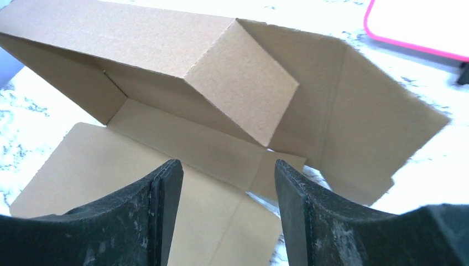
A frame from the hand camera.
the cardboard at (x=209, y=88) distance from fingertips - 5 centimeters
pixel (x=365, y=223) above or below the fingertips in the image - below
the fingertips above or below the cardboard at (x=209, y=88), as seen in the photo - below
